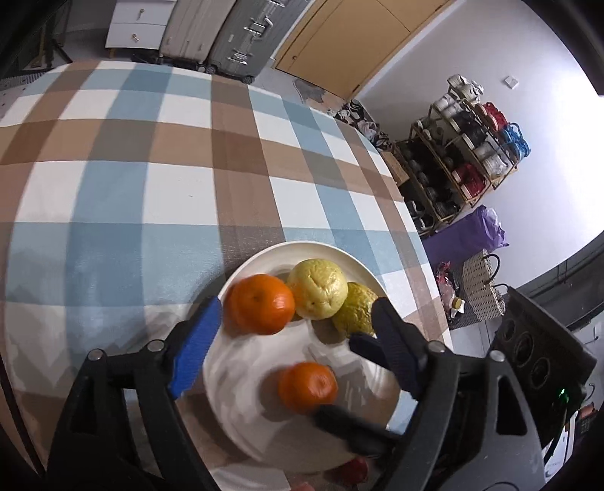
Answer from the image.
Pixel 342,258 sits 218 millimeters from the camera.
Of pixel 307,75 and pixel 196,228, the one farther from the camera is pixel 307,75.
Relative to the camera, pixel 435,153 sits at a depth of 1268 millimeters.
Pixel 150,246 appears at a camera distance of 148 millimeters.
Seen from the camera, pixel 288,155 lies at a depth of 288 millimeters.
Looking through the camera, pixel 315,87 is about 1862 millimeters away.
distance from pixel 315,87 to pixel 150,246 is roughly 2247 millimeters
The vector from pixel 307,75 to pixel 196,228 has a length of 2186 millimeters.
